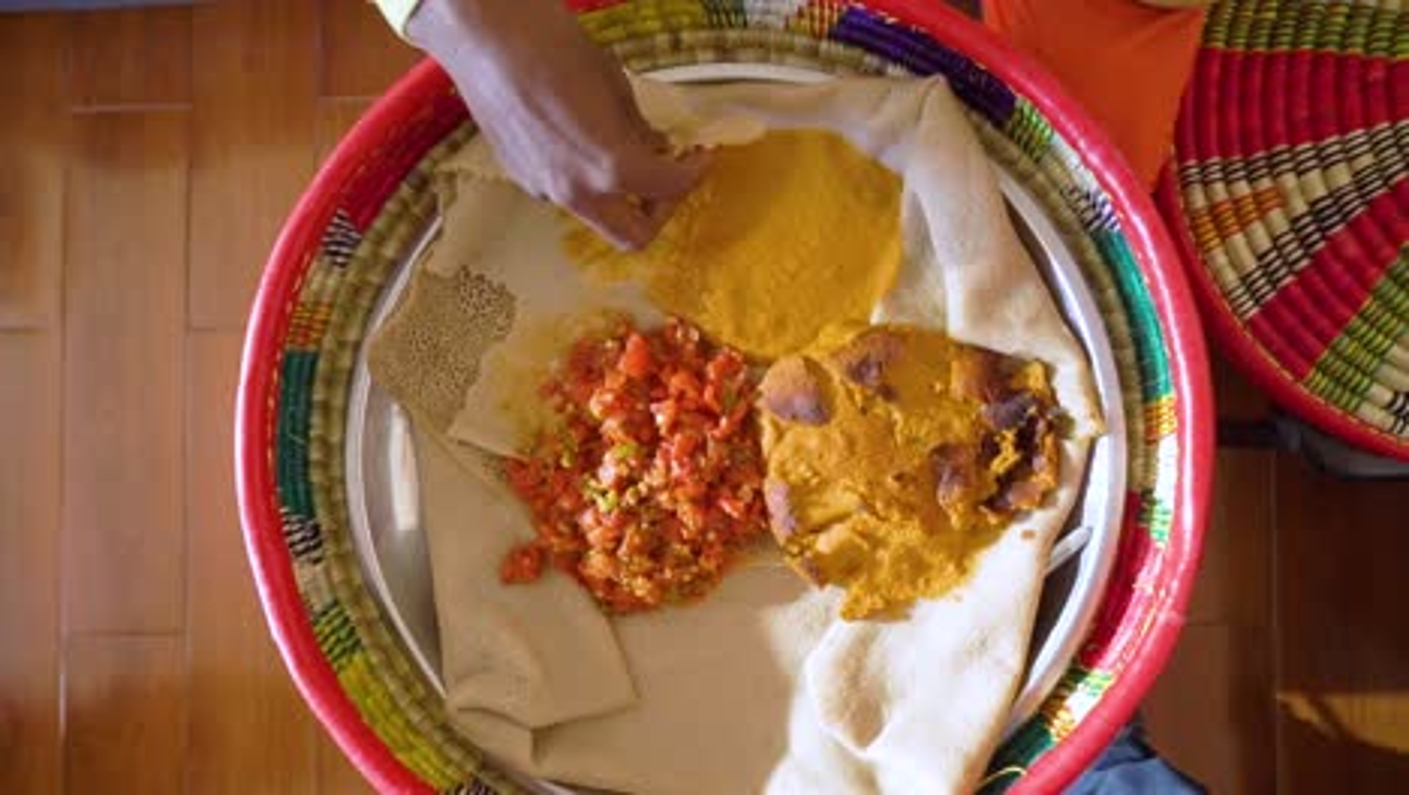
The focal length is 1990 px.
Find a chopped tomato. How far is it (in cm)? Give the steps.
Position in the image: (642, 468)
Endpoints: (600, 603), (690, 326)
Span in pixels = √((690 - 600)² + (603 - 326)²) = 291 px
Physical span ≈ 14.9 cm
Depth = focal length × physical span / span in pixels = 1990 × 14.9 / 291 = 101.9 cm
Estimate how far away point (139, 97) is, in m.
1.197
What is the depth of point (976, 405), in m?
1.012
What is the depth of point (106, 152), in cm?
120.3
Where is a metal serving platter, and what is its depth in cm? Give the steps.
Position in the image: (1064, 570)
Endpoints: (347, 474), (1124, 444)
Span in pixels = √((1124 - 347)² + (474 - 444)²) = 778 px
Physical span ≈ 40.1 cm
Depth = focal length × physical span / span in pixels = 1990 × 40.1 / 778 = 102.6 cm
